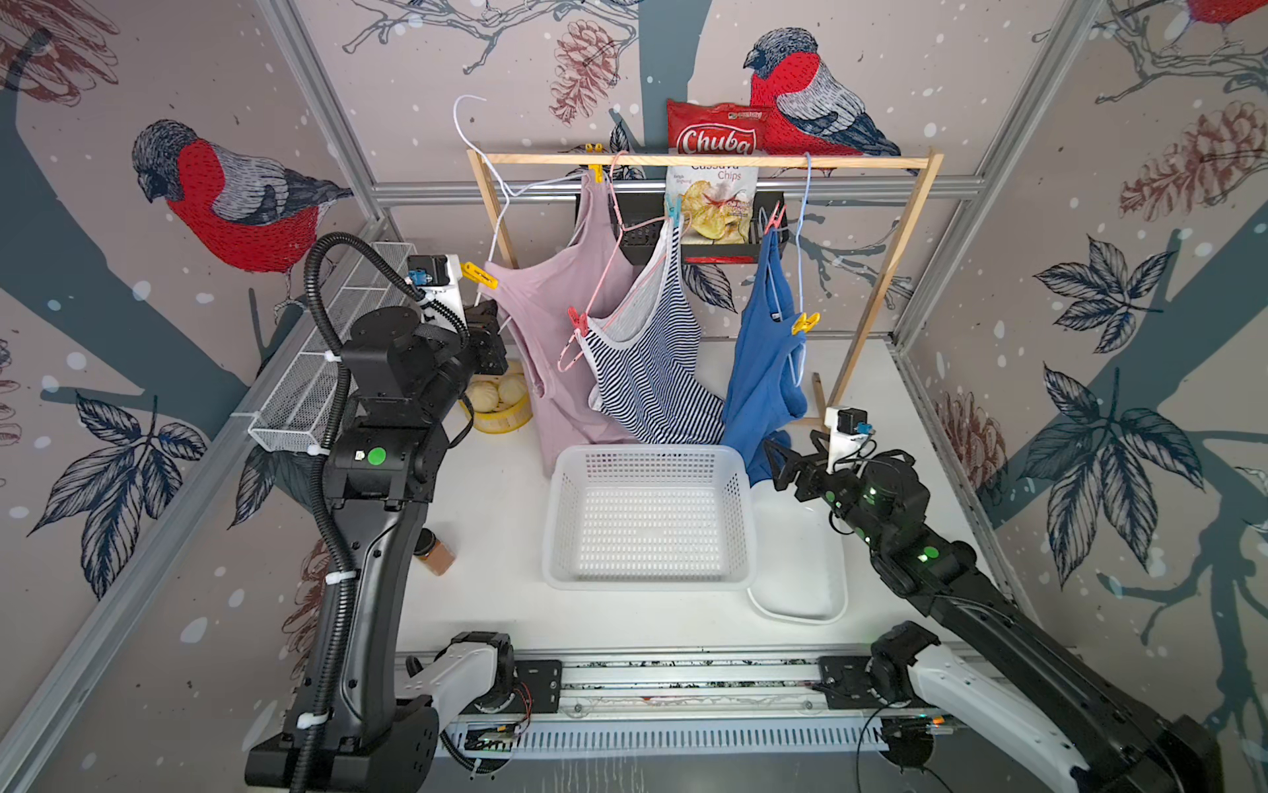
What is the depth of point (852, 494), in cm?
64.5
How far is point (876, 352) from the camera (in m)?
1.209
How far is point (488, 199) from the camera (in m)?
0.679
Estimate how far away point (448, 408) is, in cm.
49.4
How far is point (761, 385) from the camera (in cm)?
77.9
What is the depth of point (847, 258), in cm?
114.3
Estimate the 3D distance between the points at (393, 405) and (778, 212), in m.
0.647
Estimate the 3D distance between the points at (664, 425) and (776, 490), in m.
0.320
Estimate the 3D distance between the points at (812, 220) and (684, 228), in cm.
37.3
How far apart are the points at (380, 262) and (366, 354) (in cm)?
9.8
